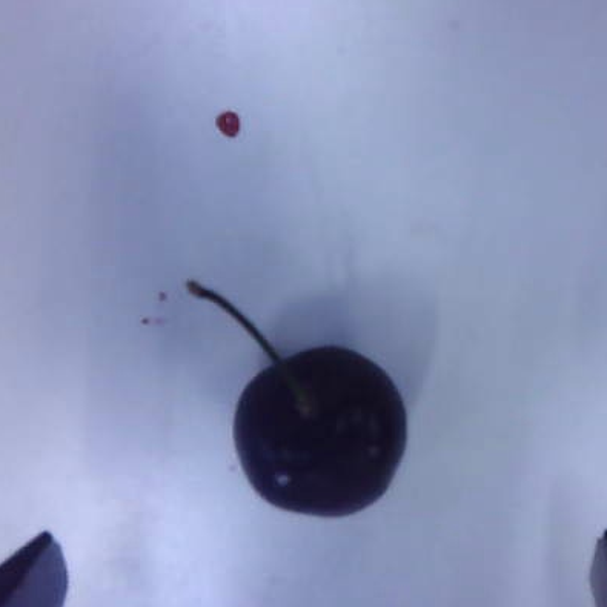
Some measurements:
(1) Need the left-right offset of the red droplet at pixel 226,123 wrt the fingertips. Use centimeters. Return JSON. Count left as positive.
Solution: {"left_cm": 2.4}
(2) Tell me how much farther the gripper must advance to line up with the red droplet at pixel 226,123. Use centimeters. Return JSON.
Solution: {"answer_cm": 6.2}
